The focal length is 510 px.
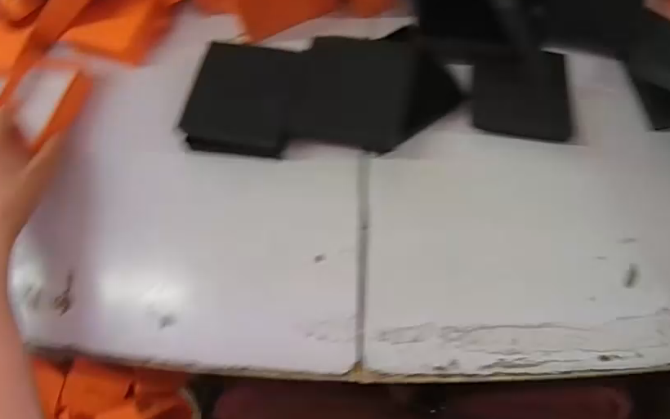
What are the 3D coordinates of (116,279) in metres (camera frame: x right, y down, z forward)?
(-0.182, 0.054, 0.384)

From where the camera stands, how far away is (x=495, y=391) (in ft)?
1.54

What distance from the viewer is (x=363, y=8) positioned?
0.41m

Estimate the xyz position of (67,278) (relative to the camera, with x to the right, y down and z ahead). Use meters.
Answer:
(-0.231, 0.054, 0.382)

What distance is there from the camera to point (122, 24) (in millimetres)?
413

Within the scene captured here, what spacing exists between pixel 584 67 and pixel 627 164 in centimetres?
9.1

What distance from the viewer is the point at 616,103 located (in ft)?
1.22

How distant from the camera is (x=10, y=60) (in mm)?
412

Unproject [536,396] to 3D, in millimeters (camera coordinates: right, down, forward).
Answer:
(203, 193, 461)

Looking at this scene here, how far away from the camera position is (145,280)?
38.0 cm

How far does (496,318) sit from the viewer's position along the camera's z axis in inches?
13.48

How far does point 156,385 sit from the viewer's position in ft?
2.17

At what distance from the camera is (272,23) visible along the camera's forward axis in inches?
16.36
